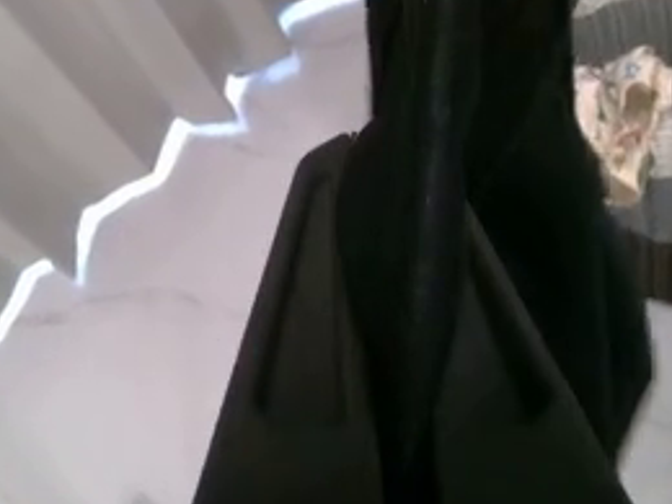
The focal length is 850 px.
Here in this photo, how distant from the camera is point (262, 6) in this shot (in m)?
1.566

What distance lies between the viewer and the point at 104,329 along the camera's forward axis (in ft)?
4.784

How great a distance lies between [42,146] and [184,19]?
0.332 meters

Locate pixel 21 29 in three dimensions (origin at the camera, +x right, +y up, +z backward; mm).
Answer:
(-482, 341, -1241)

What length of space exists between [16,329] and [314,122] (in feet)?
2.161

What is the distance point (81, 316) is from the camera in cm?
148.1

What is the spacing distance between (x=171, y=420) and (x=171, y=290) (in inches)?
9.16

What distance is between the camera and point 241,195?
1.518 meters

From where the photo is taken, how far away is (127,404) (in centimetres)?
137.3

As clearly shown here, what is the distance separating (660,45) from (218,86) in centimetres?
79.6

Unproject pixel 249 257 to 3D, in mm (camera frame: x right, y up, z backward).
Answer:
(-150, -7, -1445)

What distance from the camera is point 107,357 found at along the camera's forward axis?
1428 millimetres

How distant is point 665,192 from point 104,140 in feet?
3.100

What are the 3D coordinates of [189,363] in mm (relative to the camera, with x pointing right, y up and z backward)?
(-240, -179, -1380)

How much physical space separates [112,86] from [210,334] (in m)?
0.459

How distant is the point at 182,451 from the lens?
1308mm

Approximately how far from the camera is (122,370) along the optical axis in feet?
4.622

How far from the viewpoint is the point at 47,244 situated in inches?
59.56
